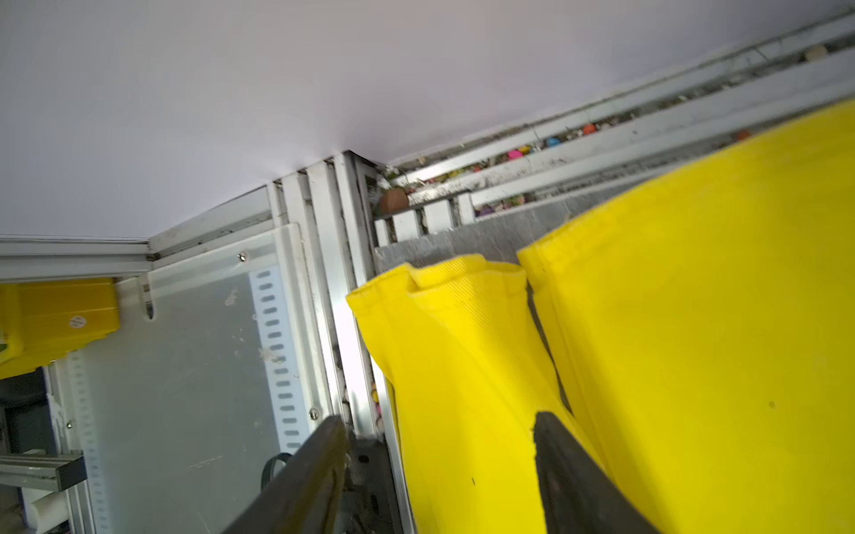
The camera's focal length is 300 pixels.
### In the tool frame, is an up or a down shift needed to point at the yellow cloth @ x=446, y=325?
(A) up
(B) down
(B)

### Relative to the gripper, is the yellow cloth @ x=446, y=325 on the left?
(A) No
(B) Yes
(A)

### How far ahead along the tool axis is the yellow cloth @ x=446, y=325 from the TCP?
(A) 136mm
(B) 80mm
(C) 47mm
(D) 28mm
(B)

